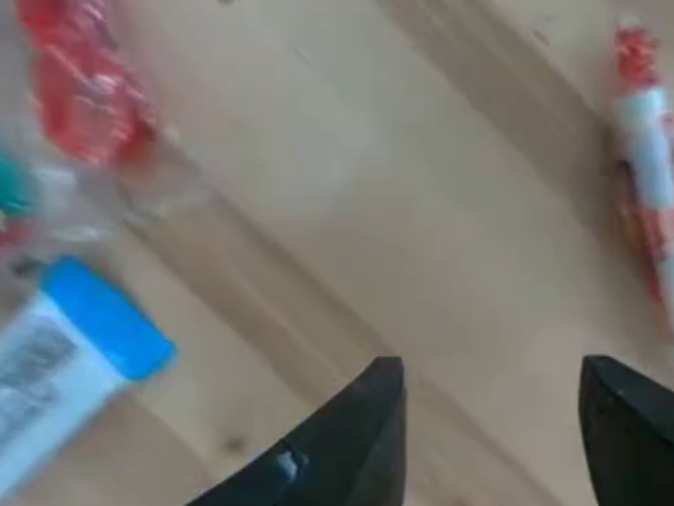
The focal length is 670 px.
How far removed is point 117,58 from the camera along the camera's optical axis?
16.3 cm

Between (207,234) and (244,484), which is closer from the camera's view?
(244,484)

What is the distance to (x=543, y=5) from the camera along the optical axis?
0.478ft

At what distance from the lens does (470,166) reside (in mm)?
154

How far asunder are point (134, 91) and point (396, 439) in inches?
4.41

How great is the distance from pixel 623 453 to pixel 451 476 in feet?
0.291

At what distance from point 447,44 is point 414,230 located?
0.142 ft

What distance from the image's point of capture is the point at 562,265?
0.500 feet

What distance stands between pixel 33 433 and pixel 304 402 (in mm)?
66

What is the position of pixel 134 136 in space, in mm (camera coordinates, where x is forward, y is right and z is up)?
(165, -46, 27)

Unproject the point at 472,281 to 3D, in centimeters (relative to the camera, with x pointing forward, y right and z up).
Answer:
(15.7, 3.3, -0.7)

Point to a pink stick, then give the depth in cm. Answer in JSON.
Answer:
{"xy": [662, 222], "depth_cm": 13.8}

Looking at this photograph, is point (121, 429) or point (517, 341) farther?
point (121, 429)

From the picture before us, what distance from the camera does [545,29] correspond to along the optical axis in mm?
146

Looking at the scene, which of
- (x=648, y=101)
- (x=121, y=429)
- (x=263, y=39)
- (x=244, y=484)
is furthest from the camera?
(x=121, y=429)

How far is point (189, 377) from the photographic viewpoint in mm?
176

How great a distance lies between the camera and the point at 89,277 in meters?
0.172

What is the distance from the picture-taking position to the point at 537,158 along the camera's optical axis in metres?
0.150
